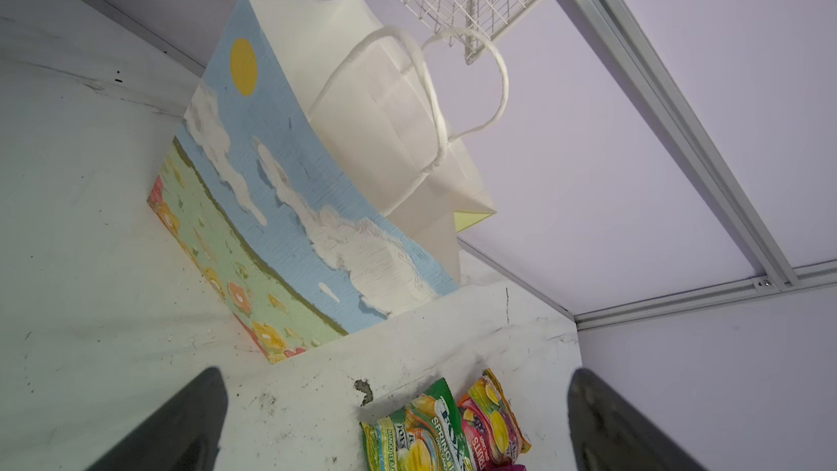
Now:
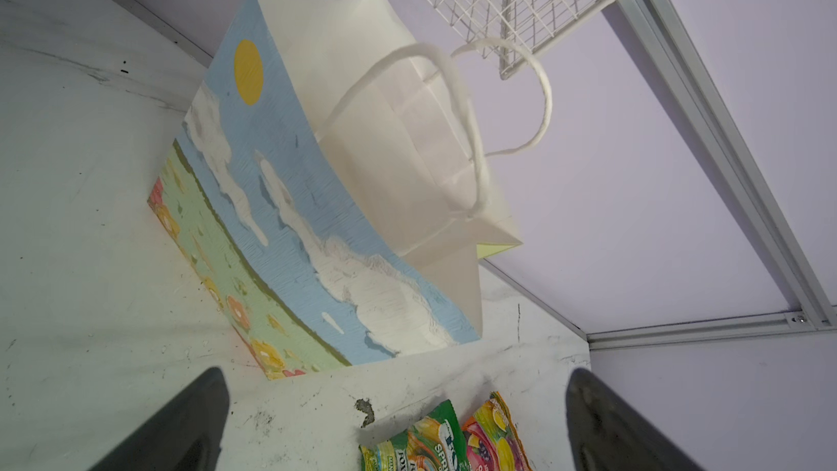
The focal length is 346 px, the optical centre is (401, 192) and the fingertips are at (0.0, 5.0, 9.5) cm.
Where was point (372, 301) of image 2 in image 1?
[363, 265]
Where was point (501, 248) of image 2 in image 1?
[478, 217]
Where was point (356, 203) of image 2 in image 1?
[345, 172]
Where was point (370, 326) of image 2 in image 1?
[362, 289]
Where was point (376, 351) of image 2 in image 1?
[369, 315]
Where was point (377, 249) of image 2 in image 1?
[365, 212]
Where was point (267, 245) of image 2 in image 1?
[266, 224]
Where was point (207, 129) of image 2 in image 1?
[206, 123]
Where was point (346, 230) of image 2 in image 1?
[337, 198]
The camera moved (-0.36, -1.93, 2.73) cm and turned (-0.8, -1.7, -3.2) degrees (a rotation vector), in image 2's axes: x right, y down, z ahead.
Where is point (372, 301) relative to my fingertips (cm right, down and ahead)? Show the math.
In image 1: (363, 265)
Lens distortion: small
Without the rotation = (363, 265) rotated by (0.8, 1.7, 3.2) degrees = (370, 258)
Shift in y = 258 − 301 = -43 px
Pixels from centre = 258 − 192 = 66 px
Depth = (focal length × move down − pixels from centre × move ahead) ÷ shift = (346 × (-1.93) − 66 × 2.73) ÷ (-43) = (-667.78 − 180.18) ÷ (-43) = -847.96 ÷ (-43) = 19.7 cm
Right of the camera ≈ -1.7 cm
Down from the camera ≈ 5.9 cm
From the fingertips = (right, down, depth) − fingertips = (-1.7, 5.9, 19.7) − (0.0, 5.0, 9.5) = (-1.7, 0.9, 10.2) cm
Between the fingers? no
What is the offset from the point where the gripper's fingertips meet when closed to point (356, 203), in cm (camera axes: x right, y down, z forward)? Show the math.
In image 1: (345, 172)
Lens distortion: small
Without the rotation = (345, 172) rotated by (0.8, 1.7, 3.2) degrees = (357, 164)
Shift in y = 164 − 203 = -39 px
Pixels from centre = 164 − 192 = -28 px
Depth = (focal length × move down − pixels from centre × move ahead) ÷ shift = (346 × (-1.93) − (-28) × 2.73) ÷ (-39) = (-667.78 − (-76.44)) ÷ (-39) = -591.34 ÷ (-39) = 15.2 cm
Right of the camera = (x − centre x) × depth ÷ focal length = (356 − 401) × 15.2 ÷ 346 = -2.0 cm
Down from the camera = (y − centre y) × depth ÷ focal length = (203 − 192) × 15.2 ÷ 346 = 0.5 cm
From the fingertips = (right, down, depth) − fingertips = (-2.0, 0.5, 15.2) − (0.0, 5.0, 9.5) = (-2.0, -4.5, 5.7) cm
Between the fingers? no
